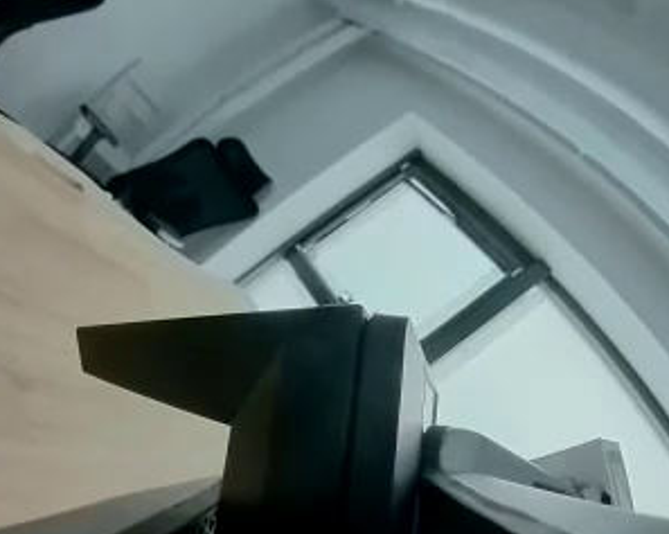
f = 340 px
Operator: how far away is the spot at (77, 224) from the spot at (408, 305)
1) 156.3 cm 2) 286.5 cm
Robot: 1
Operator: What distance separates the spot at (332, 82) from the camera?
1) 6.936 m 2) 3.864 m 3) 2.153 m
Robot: 3
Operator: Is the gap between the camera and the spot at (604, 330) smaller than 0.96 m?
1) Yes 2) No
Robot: 2
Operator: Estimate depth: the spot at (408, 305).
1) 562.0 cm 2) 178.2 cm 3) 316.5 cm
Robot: 2
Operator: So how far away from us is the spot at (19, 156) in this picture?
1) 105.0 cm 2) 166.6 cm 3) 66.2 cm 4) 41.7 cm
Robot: 4
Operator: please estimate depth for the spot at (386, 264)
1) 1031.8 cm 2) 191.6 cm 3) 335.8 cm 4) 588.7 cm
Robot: 2
